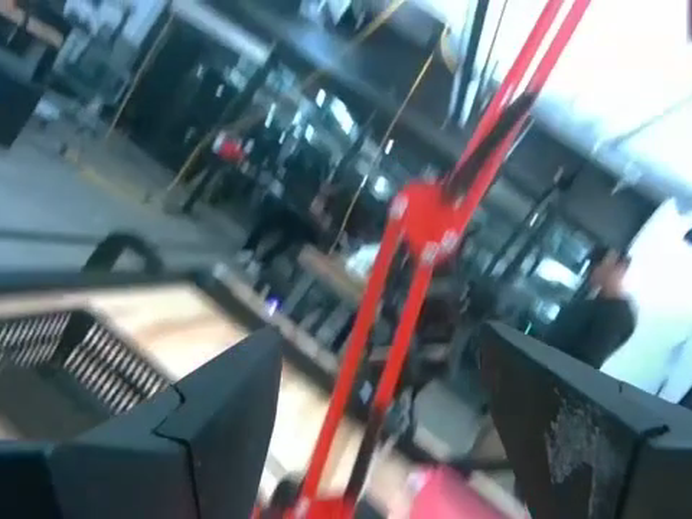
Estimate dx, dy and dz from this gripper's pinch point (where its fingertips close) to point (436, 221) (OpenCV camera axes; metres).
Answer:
(0.050, -0.045, 0.200)

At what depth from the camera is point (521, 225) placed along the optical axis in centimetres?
339.5

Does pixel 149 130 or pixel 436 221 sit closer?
pixel 436 221

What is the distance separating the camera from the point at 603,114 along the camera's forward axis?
3.124m

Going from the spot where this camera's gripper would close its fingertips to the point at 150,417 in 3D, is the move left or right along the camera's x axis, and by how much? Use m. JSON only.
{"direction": "left", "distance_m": 0.036}

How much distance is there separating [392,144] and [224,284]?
3.905 meters

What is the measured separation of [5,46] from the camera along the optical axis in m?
3.186

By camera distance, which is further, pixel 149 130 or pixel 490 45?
pixel 149 130

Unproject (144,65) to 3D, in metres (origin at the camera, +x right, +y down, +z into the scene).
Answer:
(-2.055, -1.982, 4.745)

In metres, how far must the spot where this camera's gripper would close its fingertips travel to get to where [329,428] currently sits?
0.232

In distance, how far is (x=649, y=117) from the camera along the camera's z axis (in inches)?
112.48

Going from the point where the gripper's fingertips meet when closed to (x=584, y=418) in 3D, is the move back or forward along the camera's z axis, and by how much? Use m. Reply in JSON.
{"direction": "back", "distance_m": 0.042}

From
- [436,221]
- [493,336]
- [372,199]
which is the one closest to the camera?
[493,336]

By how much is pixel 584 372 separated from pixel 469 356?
503 millimetres

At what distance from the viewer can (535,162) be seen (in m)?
3.468

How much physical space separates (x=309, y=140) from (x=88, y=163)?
2.104 m

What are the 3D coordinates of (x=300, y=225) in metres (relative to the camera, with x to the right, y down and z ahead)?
(-0.451, -0.335, 4.646)

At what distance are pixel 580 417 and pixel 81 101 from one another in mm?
5517

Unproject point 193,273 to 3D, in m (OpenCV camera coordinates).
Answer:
(-0.262, 0.024, 0.801)

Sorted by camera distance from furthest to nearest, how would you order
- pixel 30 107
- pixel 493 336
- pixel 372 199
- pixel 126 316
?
pixel 372 199 > pixel 30 107 > pixel 126 316 > pixel 493 336

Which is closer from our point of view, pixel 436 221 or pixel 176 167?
pixel 436 221

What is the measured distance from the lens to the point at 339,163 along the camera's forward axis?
457.6 centimetres

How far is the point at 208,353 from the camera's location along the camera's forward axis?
0.615 m

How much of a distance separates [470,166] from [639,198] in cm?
356.5

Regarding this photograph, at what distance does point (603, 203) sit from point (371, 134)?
2162 millimetres

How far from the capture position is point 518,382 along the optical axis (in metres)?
0.087

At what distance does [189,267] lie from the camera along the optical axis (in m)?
0.806
